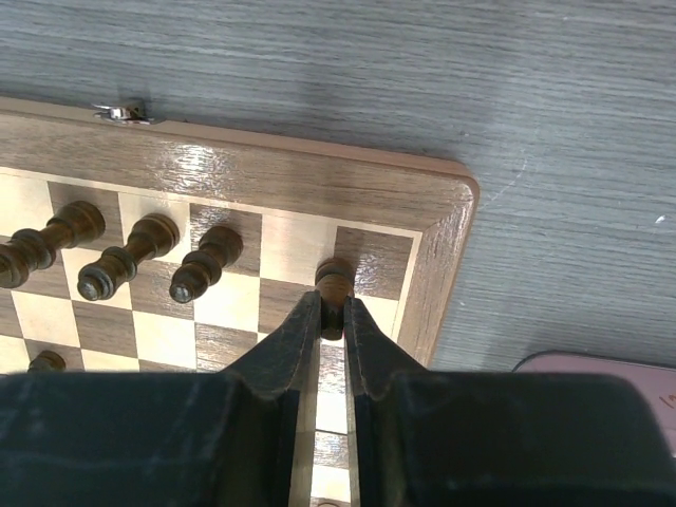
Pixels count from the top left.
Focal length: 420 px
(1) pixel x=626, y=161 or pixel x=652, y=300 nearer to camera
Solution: Pixel x=626, y=161.
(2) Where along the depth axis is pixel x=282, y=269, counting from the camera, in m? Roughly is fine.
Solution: 0.18 m.
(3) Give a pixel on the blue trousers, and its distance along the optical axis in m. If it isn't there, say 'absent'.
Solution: absent
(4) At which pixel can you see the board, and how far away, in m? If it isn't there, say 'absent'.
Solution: x=264, y=174, 0.16 m
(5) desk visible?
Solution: Yes.
